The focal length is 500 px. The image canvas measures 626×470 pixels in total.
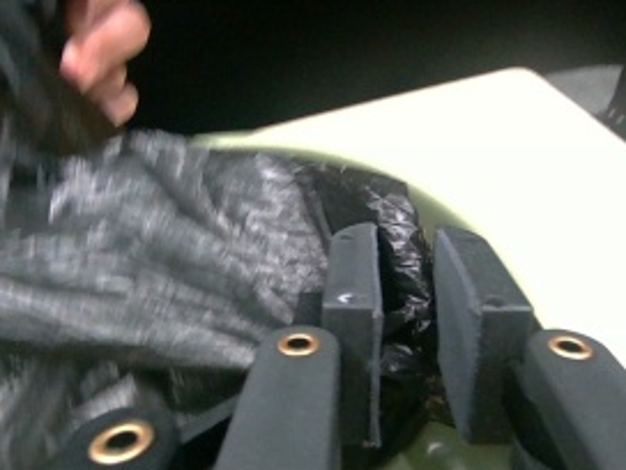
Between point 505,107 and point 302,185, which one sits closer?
point 302,185

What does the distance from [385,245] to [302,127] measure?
46.0cm

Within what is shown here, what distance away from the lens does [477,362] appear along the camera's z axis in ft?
0.235

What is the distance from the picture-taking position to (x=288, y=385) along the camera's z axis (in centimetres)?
6.1

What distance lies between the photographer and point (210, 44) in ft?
3.206

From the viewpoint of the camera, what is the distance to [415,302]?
0.113 m

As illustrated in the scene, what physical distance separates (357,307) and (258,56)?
1.036 m

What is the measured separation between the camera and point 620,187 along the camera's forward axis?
1.424 feet

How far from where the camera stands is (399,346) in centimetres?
10.6

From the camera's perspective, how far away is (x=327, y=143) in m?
0.536

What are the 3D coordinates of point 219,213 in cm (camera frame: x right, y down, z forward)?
(-2.6, -0.6, 14.3)

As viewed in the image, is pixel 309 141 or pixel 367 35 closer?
pixel 309 141

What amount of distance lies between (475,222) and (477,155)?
0.315 feet

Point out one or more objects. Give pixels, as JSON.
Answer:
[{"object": "bag", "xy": [97, 263]}]

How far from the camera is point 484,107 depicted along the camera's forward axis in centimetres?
54.7

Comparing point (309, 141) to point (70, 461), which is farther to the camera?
point (309, 141)

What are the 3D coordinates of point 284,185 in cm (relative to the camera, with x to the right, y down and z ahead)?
(-0.8, -1.5, 15.0)

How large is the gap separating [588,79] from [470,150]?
3.819ft
